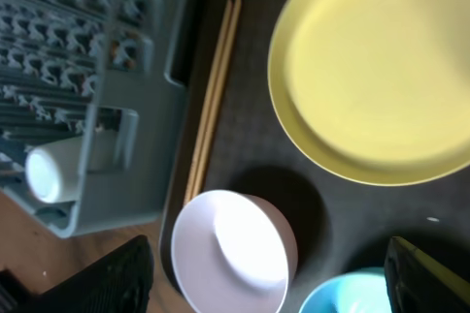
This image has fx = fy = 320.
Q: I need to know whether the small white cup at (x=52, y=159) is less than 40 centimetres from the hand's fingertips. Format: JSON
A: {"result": true}
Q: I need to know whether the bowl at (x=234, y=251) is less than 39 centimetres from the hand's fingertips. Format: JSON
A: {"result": true}
